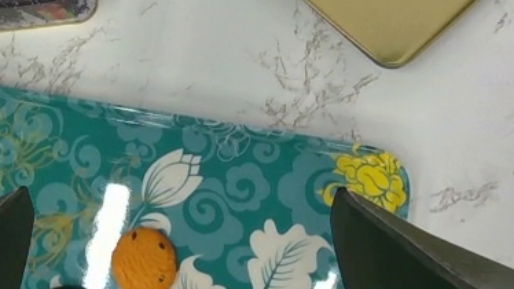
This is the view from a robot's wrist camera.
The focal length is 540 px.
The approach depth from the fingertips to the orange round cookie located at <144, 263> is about 70 millimeters.
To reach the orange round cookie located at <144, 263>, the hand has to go left.
